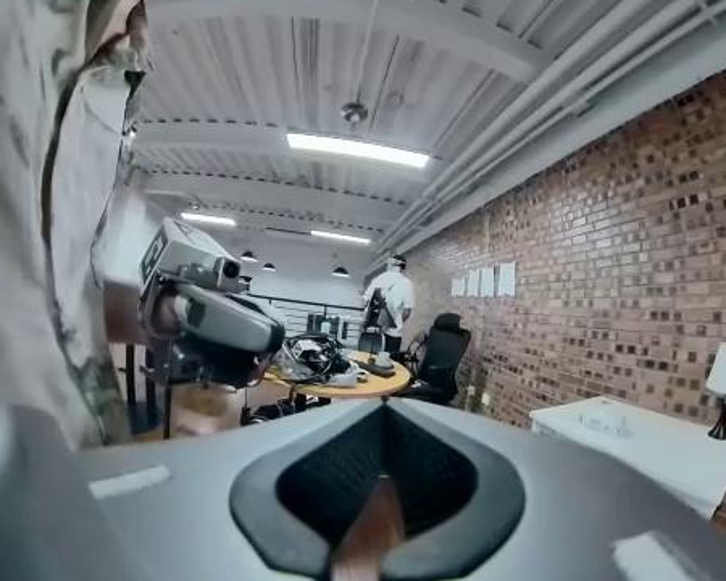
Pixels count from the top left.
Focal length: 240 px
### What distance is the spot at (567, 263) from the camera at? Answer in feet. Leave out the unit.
4.2

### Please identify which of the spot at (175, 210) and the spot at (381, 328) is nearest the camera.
spot at (381, 328)

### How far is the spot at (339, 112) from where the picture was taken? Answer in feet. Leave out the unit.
6.7

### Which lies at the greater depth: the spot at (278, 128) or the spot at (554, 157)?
spot at (278, 128)

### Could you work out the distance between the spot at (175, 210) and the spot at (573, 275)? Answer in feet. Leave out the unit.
21.1

